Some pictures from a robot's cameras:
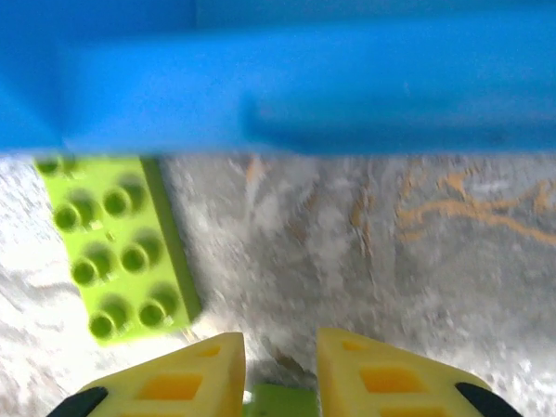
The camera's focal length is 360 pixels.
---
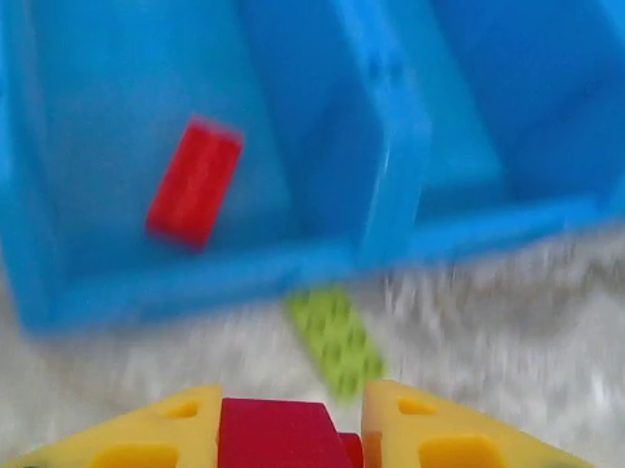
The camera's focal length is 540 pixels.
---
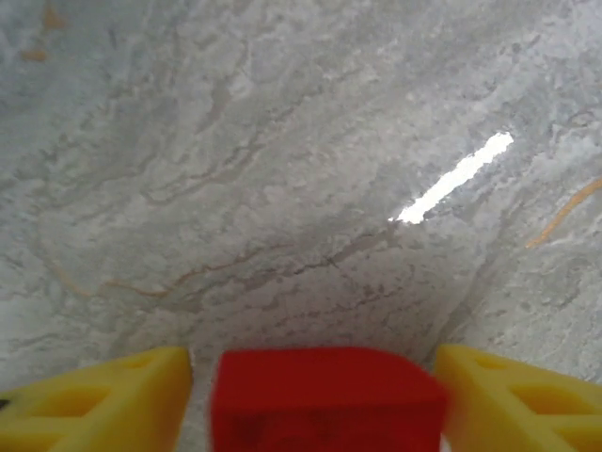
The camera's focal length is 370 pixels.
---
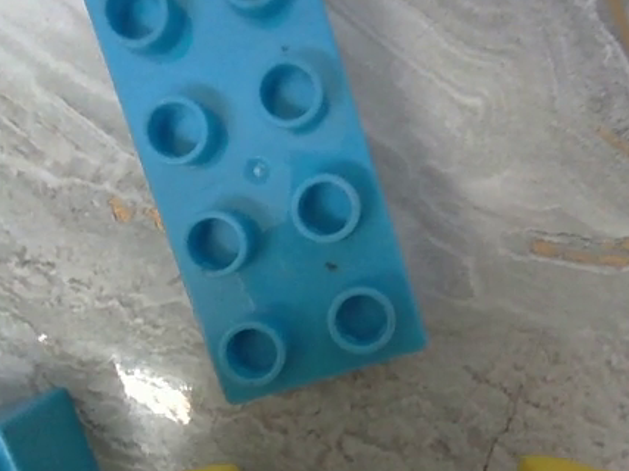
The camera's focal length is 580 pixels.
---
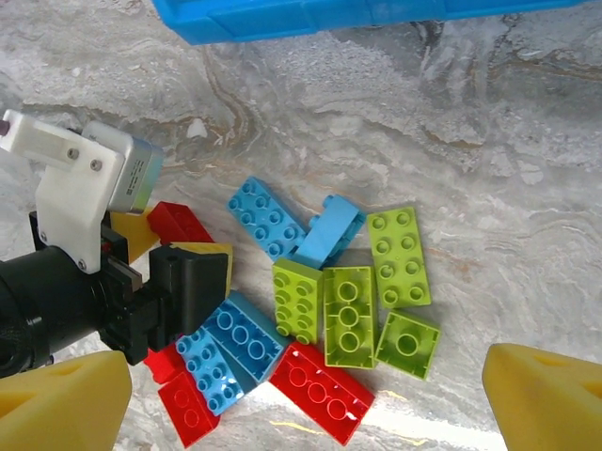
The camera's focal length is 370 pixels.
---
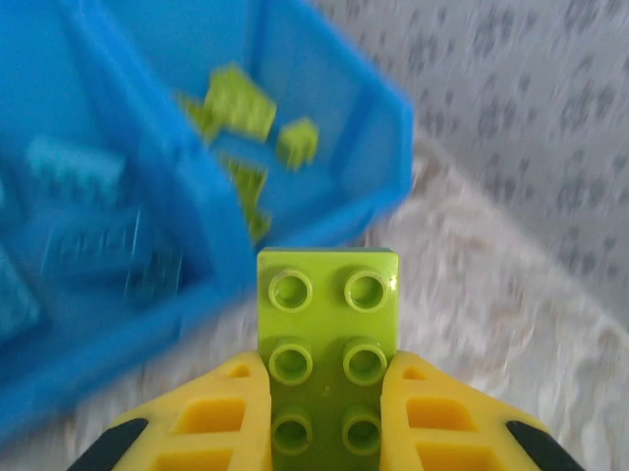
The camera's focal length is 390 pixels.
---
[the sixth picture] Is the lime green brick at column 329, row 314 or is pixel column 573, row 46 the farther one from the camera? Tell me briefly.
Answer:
Pixel column 573, row 46, I'd say.
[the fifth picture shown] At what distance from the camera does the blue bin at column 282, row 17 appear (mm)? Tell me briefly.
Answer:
246 mm or so.
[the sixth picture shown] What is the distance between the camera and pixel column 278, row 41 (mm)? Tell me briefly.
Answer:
Looks like 337 mm.
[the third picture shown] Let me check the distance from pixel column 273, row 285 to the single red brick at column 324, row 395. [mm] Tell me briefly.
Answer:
Close to 29 mm.
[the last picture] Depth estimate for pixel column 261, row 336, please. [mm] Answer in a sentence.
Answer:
The depth is 85 mm.
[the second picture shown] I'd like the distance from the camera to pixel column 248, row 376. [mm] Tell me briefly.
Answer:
267 mm or so.
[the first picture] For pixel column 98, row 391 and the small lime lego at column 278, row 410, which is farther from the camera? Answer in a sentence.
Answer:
The small lime lego at column 278, row 410 sits farther back.
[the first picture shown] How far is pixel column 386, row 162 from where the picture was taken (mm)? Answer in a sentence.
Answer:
Pixel column 386, row 162 sits about 99 mm away.
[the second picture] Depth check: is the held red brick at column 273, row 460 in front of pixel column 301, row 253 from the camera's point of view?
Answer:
yes
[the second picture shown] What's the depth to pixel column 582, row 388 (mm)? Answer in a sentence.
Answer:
Its depth is about 321 mm.
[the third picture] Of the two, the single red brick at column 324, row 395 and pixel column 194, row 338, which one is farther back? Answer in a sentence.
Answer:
Pixel column 194, row 338 is the farther one.
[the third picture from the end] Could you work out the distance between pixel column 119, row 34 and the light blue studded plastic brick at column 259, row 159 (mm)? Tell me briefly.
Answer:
~26 mm
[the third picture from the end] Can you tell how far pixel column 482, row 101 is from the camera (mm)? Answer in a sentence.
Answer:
It's roughly 97 mm from the lens.
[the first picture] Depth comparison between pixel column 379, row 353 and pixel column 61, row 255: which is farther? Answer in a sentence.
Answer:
Pixel column 61, row 255, it's more distant.
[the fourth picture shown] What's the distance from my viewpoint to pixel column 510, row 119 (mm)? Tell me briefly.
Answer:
About 97 mm.
